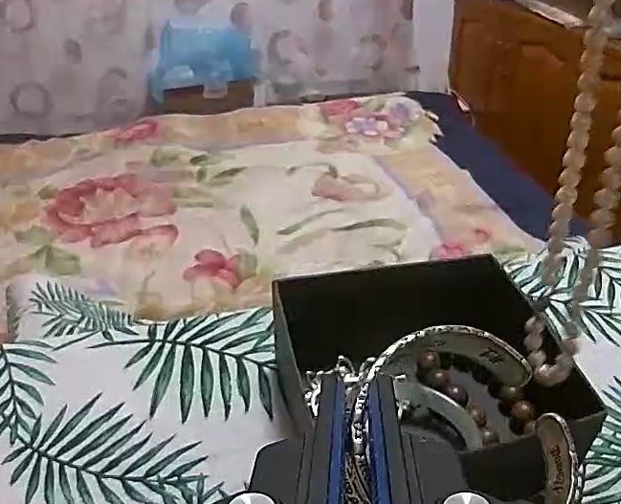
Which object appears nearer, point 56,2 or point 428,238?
point 428,238

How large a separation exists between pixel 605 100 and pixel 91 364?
158.4cm

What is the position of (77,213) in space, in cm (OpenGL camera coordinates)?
(-44.5, 7.1, -105.9)

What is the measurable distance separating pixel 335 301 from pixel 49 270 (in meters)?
0.723

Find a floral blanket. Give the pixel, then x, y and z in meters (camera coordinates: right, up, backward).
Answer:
(187, 208), at (-0.229, 0.079, -1.072)

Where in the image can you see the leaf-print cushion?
(72, 428)

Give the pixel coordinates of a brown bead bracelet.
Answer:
(488, 409)

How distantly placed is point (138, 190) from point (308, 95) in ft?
3.832

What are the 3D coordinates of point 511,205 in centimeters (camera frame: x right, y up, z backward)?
(39.2, 9.2, -110.4)

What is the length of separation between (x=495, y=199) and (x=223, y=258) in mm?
548

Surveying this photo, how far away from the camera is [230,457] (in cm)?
28.0

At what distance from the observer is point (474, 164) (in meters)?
1.254

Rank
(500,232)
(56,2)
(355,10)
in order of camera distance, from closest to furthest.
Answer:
(500,232) < (56,2) < (355,10)

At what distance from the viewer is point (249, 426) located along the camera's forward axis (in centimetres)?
29.8

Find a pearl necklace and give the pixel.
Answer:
(585,93)

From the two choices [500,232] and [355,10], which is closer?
[500,232]

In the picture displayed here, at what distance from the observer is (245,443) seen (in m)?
0.288

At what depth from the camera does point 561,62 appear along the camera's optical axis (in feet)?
5.395

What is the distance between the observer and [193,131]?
4.432 feet

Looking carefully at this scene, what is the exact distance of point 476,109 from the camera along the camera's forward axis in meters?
2.155

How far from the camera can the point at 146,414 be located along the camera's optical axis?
0.302m

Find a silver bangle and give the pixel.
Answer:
[359,491]

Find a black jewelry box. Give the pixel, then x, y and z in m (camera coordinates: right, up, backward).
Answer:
(359, 299), at (0.026, -0.026, -0.320)
